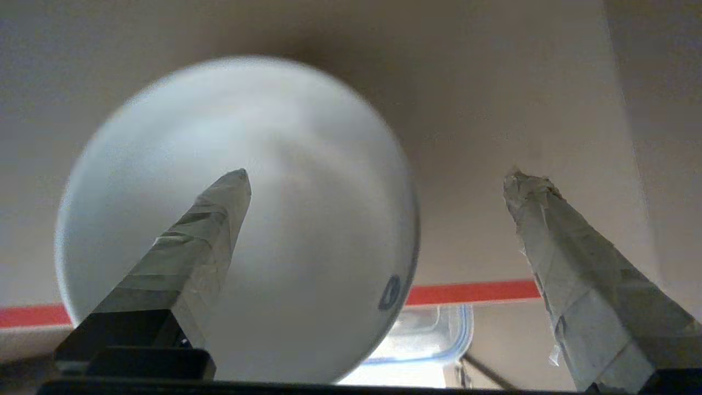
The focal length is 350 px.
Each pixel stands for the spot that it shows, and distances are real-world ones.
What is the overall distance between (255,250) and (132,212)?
5.3 centimetres

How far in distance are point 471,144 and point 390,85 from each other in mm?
55

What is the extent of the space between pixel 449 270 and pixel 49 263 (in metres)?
0.195

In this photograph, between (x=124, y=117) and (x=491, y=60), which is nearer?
(x=124, y=117)

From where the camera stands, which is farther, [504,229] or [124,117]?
[504,229]

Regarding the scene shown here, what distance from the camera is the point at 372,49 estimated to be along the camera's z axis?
0.659 ft

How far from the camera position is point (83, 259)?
0.121m

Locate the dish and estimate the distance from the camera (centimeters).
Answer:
(307, 219), 16.7 centimeters

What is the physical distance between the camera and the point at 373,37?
202 mm

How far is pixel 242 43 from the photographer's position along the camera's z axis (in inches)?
7.81

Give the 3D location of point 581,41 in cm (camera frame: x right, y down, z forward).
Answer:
(13.0, -9.1, 20.1)

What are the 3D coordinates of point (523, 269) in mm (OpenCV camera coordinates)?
(84, 34, 176)

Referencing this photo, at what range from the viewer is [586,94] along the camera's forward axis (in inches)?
7.68

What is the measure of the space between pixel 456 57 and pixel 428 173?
7.0 centimetres

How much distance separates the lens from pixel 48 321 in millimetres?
163

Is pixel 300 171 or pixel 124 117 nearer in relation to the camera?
pixel 124 117

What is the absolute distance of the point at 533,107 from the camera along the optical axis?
19.5cm

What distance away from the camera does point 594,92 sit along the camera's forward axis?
0.195 m
